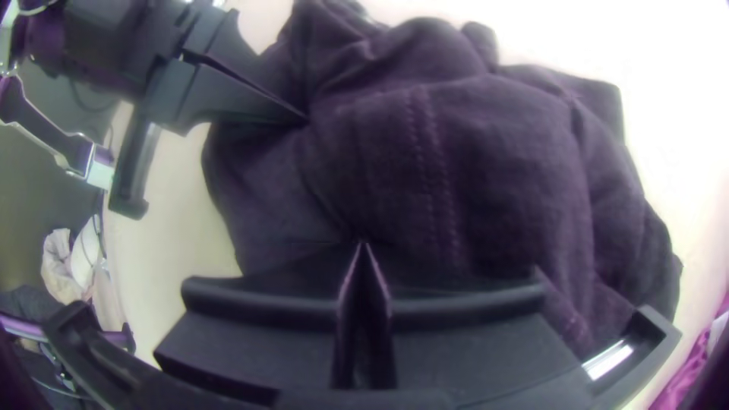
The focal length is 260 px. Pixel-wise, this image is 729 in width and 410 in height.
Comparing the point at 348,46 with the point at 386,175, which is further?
the point at 348,46

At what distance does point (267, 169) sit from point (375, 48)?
0.286 feet

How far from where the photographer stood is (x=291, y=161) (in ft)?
0.434

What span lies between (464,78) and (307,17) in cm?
10.5

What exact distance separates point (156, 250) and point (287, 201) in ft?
0.706

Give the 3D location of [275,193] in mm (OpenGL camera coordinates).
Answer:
(-46, -10, -127)

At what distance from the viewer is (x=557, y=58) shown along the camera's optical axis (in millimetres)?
120

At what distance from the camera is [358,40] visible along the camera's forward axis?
13.2cm

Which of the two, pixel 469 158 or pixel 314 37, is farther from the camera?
pixel 314 37

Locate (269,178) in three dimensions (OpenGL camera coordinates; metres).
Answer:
(-0.051, -0.003, -0.132)

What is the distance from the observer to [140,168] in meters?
0.093

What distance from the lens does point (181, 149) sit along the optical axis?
8.93 inches

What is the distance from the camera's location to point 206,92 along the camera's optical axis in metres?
0.106

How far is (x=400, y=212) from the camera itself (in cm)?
8.9

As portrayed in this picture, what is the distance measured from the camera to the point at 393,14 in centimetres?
17.3

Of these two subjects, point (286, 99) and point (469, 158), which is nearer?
point (469, 158)

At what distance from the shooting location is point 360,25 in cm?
13.6

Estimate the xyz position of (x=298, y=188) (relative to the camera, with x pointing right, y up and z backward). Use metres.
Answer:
(-0.033, -0.007, -0.125)

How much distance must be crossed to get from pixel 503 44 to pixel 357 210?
5.45 inches

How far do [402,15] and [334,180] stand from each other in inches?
5.54

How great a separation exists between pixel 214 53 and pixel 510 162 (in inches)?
5.44

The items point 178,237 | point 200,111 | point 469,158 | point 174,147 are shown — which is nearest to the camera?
point 469,158

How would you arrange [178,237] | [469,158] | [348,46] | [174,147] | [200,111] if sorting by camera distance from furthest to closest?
[174,147], [178,237], [348,46], [200,111], [469,158]
